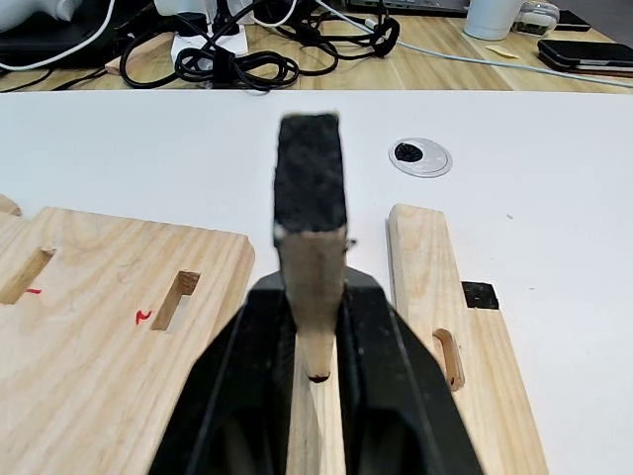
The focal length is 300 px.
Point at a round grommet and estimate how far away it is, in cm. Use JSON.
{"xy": [418, 157], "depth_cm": 28.1}
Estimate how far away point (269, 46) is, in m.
0.44
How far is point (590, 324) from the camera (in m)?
0.19
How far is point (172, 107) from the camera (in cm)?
31.6
